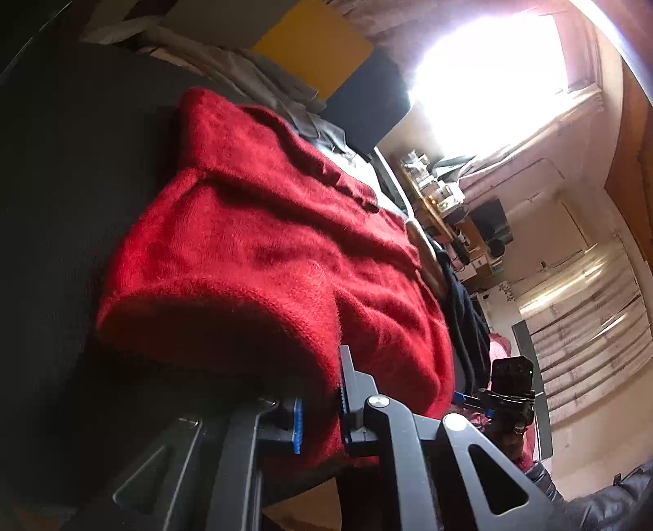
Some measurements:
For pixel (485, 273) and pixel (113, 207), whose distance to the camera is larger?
Pixel (485, 273).

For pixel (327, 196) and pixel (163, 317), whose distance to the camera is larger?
Pixel (327, 196).

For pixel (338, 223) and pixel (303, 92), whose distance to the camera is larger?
Pixel (303, 92).

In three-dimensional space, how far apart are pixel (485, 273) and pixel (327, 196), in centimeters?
Roughly 292.5 centimetres.

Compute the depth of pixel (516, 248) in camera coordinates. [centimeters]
Roughly 236.7 centimetres.

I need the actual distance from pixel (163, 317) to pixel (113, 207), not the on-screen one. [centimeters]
Roughly 12.5 centimetres.

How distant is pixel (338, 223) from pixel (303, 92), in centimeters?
Roughly 73.8 centimetres.

